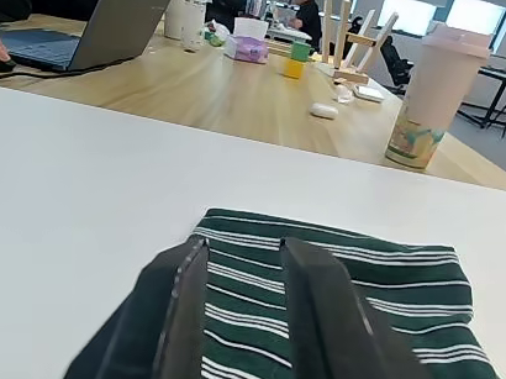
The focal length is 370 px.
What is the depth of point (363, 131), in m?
0.684
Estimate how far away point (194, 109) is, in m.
0.579
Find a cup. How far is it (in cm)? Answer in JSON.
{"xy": [436, 96], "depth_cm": 47.3}
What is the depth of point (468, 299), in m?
0.248
